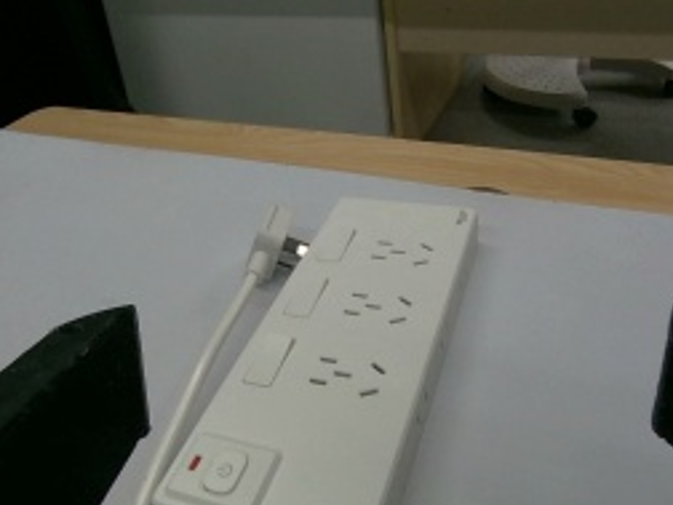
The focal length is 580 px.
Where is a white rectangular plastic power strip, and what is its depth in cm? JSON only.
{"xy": [281, 490], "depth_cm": 21.4}
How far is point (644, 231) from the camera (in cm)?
34.3
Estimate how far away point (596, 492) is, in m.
0.23
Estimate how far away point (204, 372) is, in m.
0.27
